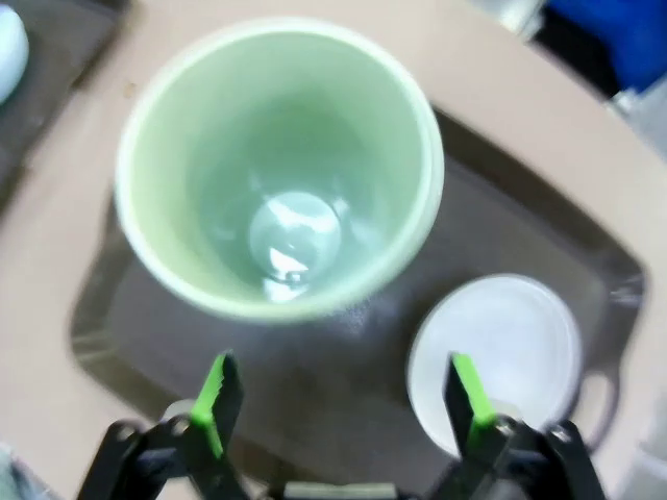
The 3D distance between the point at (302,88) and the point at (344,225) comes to 11.4 cm.
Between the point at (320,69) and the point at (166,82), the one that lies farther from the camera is the point at (320,69).
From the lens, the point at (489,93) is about 27.9 cm away.
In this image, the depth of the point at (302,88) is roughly 13.2 cm.
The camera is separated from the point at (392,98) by 10.9 cm.
